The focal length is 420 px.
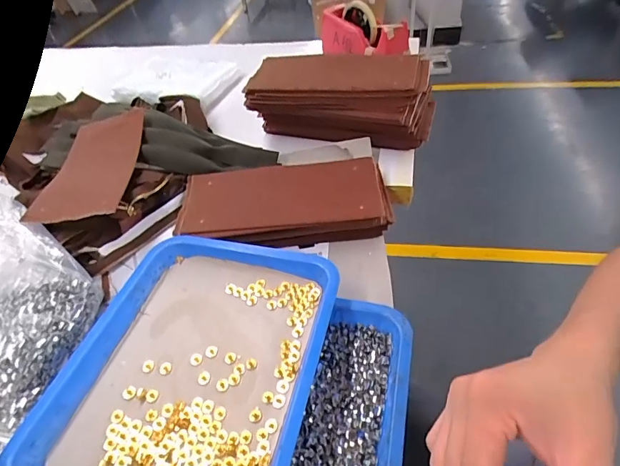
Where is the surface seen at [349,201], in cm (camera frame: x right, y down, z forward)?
(4.9, -3.9, 51.7)

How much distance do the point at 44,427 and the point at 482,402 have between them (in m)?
0.34

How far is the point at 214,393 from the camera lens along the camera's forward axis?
377mm

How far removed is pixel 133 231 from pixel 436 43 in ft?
7.78

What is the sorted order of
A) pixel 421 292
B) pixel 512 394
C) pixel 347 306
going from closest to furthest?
pixel 512 394, pixel 347 306, pixel 421 292

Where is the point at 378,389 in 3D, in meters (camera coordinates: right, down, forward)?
(0.064, 0.147, 0.393)

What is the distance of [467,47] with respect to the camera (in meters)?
2.38

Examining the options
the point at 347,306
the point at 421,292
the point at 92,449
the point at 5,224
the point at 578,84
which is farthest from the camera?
the point at 578,84

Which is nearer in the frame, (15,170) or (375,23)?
(15,170)

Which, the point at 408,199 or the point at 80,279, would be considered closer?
the point at 80,279

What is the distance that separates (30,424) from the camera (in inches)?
13.39

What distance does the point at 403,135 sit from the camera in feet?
1.97

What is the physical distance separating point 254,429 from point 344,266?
0.23 m

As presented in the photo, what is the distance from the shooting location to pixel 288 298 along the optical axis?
442mm

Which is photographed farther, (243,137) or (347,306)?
(243,137)

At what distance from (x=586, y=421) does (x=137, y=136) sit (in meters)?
0.62

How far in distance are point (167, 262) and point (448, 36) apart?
2511mm

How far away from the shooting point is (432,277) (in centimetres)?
144.7

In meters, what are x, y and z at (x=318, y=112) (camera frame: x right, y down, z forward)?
(0.012, -0.177, 0.613)

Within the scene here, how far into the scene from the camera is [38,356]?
409 millimetres

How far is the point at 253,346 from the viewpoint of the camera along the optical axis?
0.41 meters

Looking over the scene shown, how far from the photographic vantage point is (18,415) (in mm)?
399

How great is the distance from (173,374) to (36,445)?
0.377ft
